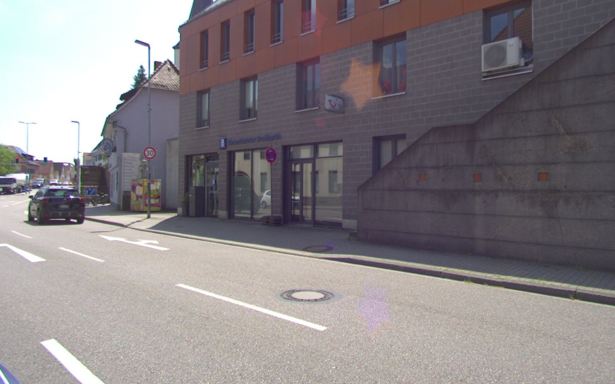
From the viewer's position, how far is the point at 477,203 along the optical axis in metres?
8.30

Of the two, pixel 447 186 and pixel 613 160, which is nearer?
pixel 613 160

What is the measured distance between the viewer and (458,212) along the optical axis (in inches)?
337

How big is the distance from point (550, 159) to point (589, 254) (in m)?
1.76

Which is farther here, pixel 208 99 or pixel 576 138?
pixel 208 99

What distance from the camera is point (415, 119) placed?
1150 centimetres

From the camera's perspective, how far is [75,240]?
11643 mm

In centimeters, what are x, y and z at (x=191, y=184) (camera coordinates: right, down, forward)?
(-586, -36, 2060)

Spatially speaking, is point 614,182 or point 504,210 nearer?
point 614,182

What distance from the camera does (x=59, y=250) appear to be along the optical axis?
9.46 metres

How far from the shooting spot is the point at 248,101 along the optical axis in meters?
17.5

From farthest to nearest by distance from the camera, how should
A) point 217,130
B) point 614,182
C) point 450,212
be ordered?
point 217,130 > point 450,212 > point 614,182

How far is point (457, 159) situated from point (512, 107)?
4.83 ft

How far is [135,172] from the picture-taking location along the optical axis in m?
25.8

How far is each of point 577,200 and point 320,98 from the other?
8869 mm

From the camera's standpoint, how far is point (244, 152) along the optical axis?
18.2 metres

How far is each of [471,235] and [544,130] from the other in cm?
245

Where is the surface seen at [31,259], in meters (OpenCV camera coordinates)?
(-5.48, 1.30, 8.22)

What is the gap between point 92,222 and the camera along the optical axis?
733 inches

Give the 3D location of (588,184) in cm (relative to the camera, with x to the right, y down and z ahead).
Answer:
(498, -13, 695)

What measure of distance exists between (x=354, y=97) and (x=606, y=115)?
7.48 m

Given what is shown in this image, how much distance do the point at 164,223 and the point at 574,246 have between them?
48.1 ft

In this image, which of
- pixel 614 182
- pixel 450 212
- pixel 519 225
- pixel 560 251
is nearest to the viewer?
pixel 614 182
